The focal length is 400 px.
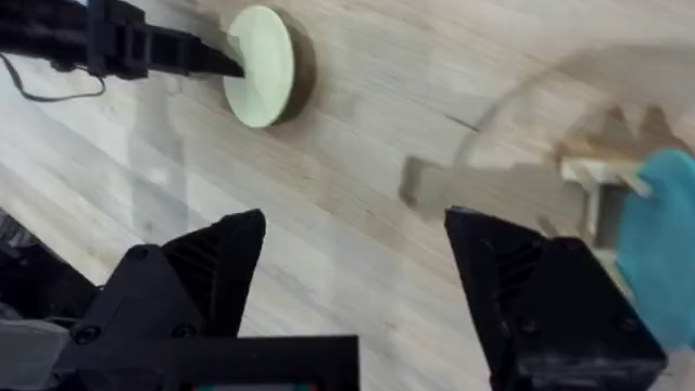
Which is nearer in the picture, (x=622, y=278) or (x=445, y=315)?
(x=622, y=278)

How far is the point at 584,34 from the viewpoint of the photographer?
28.6 centimetres

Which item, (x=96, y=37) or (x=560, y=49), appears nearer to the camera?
(x=560, y=49)

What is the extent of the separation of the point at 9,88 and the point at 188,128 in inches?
15.17

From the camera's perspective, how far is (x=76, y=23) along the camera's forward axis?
34.2cm

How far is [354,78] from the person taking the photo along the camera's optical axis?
1.213 ft

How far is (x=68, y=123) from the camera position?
22.58 inches

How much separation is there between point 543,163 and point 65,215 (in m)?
0.679

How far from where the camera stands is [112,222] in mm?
572

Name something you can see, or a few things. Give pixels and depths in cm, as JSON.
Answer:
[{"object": "cream plate", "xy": [261, 65], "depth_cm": 39.5}, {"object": "rack", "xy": [592, 178], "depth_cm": 28.6}]

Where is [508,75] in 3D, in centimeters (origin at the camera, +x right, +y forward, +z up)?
(12.3, 31.3, 9.0)

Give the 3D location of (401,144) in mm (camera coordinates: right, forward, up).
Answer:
(45, 362, 41)

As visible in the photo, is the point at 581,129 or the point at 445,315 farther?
the point at 445,315

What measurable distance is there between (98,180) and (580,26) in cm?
60.9

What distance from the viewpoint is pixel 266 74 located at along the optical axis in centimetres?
39.2

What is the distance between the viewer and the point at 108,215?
1.884 feet

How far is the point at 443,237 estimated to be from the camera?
36.1cm

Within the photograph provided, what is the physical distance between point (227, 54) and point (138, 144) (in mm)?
196
